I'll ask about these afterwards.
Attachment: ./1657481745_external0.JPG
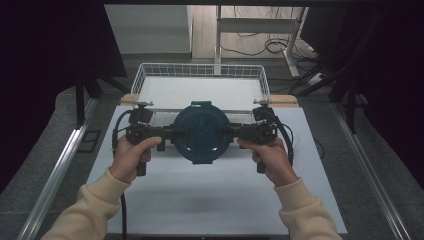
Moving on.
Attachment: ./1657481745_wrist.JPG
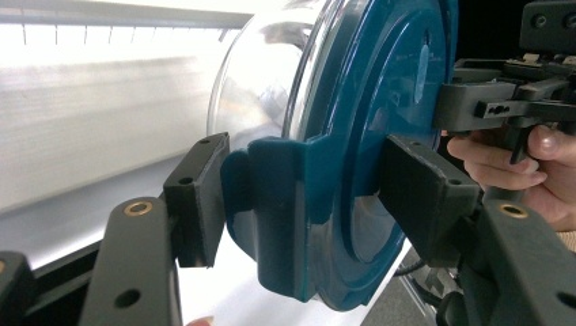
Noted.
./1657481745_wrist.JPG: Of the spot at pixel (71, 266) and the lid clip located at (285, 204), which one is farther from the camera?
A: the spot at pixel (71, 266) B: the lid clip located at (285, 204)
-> B: the lid clip located at (285, 204)
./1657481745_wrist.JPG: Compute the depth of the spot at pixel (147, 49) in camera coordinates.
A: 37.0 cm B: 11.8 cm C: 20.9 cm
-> A: 37.0 cm
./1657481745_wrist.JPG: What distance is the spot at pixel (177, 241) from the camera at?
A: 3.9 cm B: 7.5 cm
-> B: 7.5 cm
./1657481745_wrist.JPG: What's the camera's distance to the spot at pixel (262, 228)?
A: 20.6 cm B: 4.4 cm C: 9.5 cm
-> C: 9.5 cm
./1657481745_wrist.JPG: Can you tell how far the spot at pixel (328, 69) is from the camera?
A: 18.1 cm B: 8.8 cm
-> B: 8.8 cm
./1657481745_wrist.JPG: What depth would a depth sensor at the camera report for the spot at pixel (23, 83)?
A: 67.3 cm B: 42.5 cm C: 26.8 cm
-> C: 26.8 cm
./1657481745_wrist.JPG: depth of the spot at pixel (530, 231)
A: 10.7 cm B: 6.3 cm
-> B: 6.3 cm
